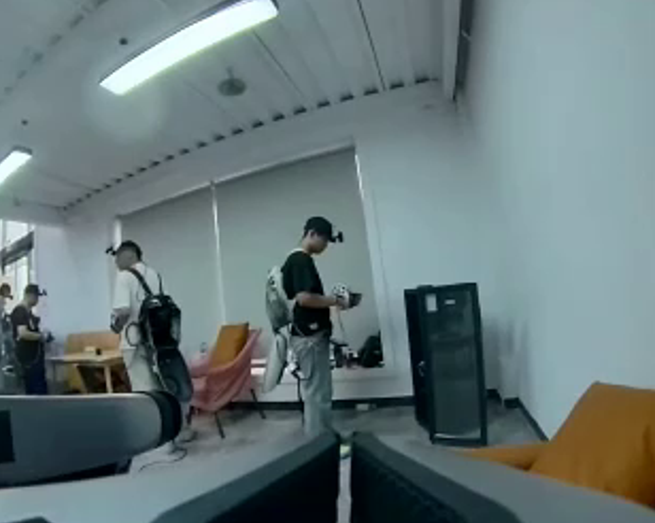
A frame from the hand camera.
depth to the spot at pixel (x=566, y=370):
1.253 m
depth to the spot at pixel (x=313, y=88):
2.724 m
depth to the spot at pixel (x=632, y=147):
0.643 m
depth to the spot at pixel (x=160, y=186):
3.742 m
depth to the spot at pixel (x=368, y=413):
2.658 m
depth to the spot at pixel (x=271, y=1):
1.364 m
